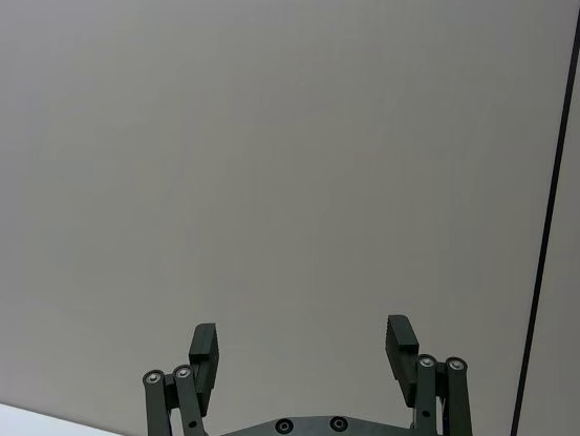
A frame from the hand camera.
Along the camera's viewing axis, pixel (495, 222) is 12 in out.
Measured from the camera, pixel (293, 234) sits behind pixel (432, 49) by 2 in.
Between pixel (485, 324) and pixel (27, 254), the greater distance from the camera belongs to pixel (27, 254).
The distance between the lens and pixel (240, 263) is 14 in.
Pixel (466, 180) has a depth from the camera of 12 in.
